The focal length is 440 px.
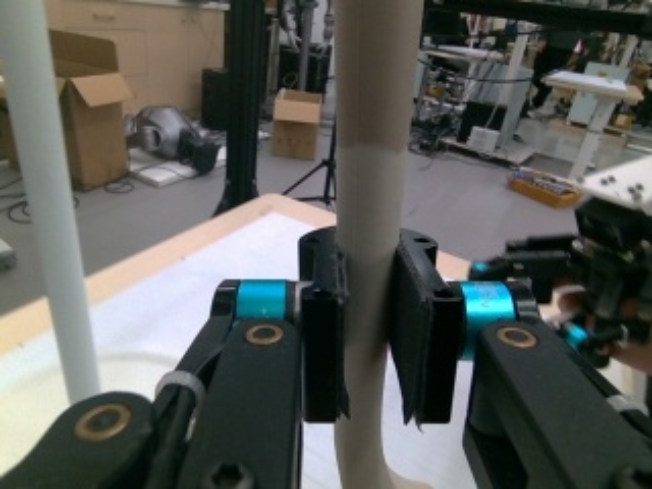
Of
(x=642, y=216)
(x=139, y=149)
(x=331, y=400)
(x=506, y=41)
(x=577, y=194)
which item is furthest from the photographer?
(x=506, y=41)

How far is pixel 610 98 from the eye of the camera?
10.234 ft

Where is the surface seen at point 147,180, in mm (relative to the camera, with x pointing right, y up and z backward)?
(-917, 329, -2257)

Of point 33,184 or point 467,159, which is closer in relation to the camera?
point 33,184

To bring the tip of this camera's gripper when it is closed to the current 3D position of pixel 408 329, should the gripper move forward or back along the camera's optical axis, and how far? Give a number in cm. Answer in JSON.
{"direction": "back", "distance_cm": 2.5}

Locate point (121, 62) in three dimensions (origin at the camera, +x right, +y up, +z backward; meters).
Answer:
(-1.209, 1.075, -2.578)

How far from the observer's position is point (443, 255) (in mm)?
672

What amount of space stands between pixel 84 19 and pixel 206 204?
1.24 m

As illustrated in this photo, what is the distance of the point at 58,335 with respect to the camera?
0.24 metres

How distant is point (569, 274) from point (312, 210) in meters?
0.46

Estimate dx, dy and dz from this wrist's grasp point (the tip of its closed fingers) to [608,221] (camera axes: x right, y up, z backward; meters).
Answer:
(0.192, 0.024, -0.200)

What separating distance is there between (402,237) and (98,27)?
113.58 inches

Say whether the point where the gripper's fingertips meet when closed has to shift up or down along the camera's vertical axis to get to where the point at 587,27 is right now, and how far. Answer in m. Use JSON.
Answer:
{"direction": "up", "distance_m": 0.438}

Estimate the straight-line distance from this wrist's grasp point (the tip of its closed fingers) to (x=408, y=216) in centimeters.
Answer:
229.4

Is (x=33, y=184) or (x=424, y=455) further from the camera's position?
(x=424, y=455)

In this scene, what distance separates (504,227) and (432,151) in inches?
50.47

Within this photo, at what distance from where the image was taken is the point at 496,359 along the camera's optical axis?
67 mm

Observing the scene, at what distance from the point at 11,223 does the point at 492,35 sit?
3.71m

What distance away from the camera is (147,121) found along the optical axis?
2.33 metres

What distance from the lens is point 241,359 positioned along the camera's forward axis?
0.213 feet

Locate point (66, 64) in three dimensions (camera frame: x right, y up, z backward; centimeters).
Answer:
(-124.5, 86.3, -208.6)

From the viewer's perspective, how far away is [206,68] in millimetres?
3132

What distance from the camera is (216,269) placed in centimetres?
54.8

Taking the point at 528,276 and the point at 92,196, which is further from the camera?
the point at 92,196

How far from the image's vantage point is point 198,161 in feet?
7.81

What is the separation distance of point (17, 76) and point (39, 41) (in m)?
0.02

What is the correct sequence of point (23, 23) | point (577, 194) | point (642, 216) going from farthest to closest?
point (577, 194)
point (642, 216)
point (23, 23)
